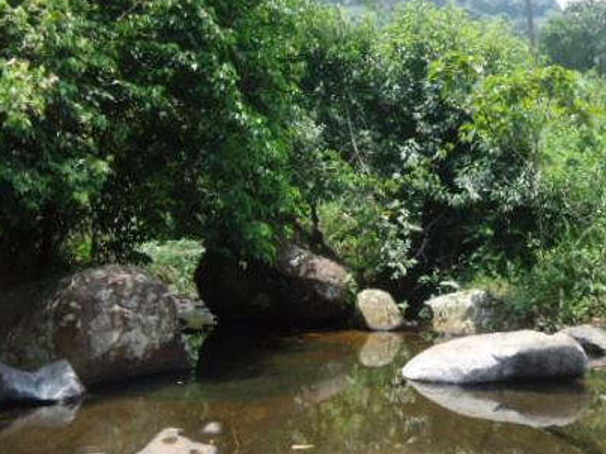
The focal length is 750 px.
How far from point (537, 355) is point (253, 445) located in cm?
309

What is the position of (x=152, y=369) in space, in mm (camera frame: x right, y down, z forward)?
(-1578, 1494, 7943)

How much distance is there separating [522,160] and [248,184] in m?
4.17

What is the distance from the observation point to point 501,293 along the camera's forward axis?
31.4ft

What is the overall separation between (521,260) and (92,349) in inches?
233

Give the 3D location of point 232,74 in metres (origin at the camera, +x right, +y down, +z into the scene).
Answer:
(-0.77, -1.67, 8.19)

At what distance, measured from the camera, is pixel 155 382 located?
7.70 m

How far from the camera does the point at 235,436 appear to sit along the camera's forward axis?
5.74 metres

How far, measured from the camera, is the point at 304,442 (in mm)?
5538

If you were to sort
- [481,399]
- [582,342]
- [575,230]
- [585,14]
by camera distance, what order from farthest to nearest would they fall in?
[585,14]
[575,230]
[582,342]
[481,399]

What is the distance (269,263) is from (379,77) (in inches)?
171

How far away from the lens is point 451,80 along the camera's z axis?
11.9m

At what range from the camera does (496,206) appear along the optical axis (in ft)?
36.6

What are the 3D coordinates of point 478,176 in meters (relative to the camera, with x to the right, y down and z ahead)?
(2.66, -0.76, 11.21)

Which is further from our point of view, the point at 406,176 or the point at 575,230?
the point at 406,176

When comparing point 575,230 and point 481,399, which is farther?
point 575,230

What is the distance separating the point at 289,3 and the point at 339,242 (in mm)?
3809

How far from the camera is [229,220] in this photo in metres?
8.97

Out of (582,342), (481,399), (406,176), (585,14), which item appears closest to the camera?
(481,399)

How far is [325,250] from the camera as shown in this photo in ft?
39.2

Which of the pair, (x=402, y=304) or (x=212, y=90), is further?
(x=402, y=304)

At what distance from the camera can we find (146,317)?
7.83 meters

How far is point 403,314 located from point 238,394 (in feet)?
14.6
